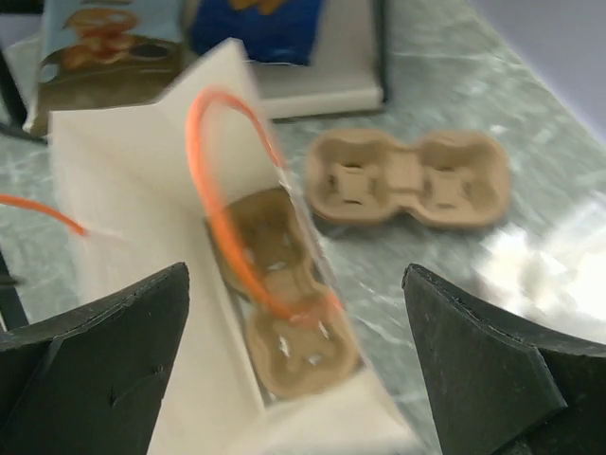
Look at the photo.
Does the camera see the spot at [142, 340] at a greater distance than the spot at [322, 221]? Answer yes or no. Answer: no
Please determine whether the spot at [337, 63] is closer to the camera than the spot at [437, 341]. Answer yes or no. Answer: no
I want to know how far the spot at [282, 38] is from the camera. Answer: approx. 17.3 in
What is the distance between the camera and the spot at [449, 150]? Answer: approx. 16.2 in
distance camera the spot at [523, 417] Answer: approx. 2.6 in
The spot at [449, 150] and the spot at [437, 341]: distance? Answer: approx. 13.5 in
